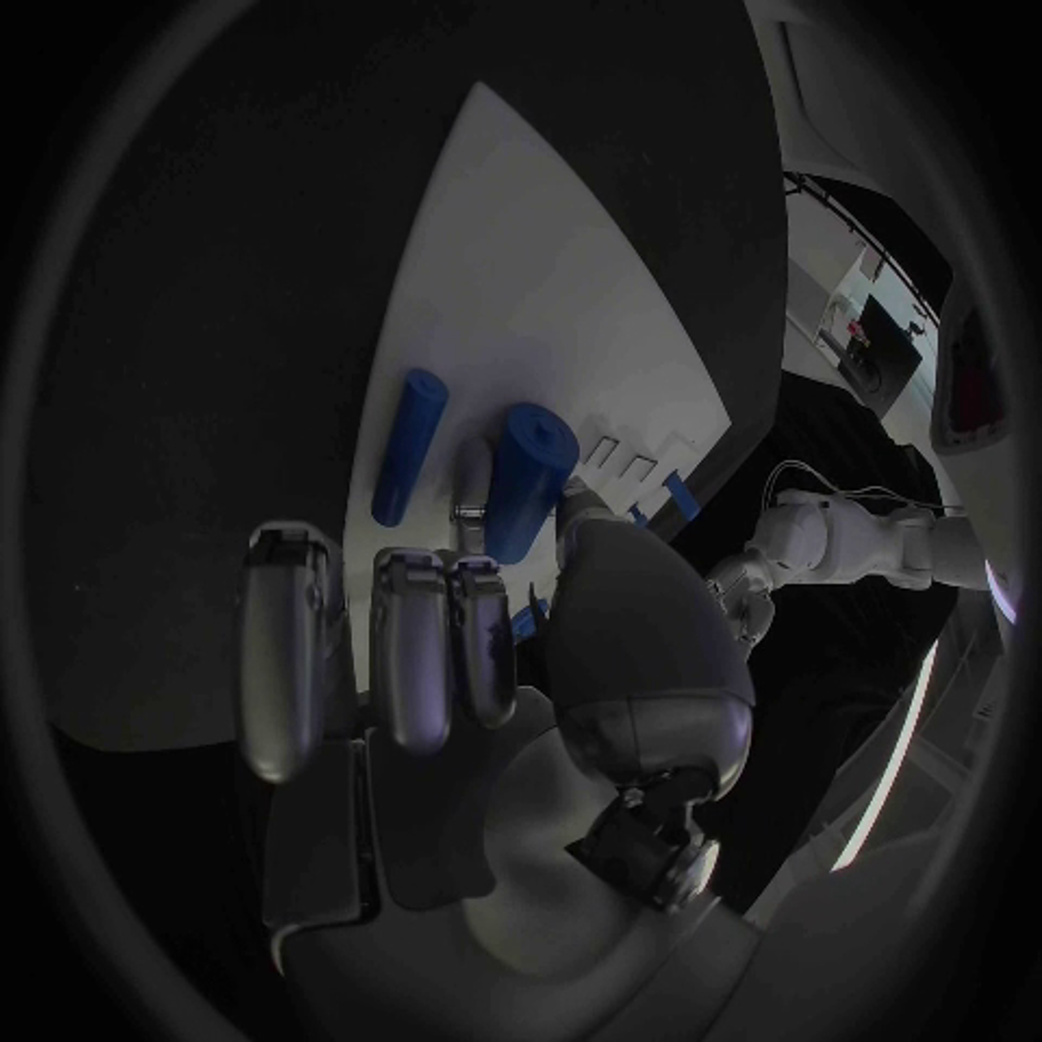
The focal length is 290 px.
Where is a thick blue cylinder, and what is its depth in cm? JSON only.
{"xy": [424, 396], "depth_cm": 8.3}
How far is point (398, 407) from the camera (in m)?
0.089
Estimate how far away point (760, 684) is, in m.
0.713
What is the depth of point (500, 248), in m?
0.074
